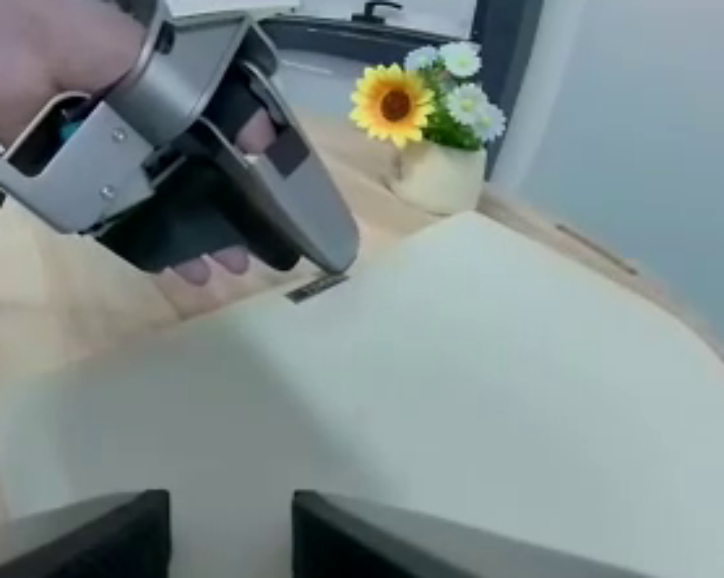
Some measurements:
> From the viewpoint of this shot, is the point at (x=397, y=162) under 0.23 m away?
no
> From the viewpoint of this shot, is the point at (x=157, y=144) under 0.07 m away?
no
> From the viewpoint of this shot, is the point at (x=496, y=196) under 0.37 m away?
no
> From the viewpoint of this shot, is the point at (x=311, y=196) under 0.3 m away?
yes
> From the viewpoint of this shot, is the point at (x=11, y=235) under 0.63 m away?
yes
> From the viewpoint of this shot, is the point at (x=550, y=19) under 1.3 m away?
yes
